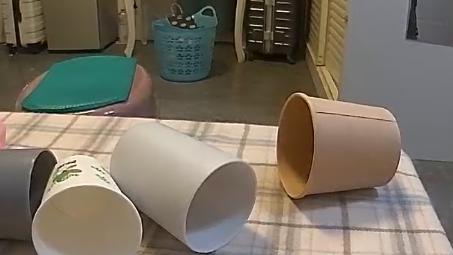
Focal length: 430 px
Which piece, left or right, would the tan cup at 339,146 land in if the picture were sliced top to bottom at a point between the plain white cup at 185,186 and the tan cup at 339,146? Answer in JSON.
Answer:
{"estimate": "right"}
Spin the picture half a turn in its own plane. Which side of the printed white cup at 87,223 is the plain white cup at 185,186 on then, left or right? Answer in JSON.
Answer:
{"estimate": "left"}
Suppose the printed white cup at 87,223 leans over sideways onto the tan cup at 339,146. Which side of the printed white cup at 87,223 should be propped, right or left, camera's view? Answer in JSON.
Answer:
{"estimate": "right"}
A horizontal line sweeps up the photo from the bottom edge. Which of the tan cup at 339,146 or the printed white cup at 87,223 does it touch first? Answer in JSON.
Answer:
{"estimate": "the printed white cup"}
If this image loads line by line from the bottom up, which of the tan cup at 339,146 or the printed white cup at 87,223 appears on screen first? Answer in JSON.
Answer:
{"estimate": "the printed white cup"}
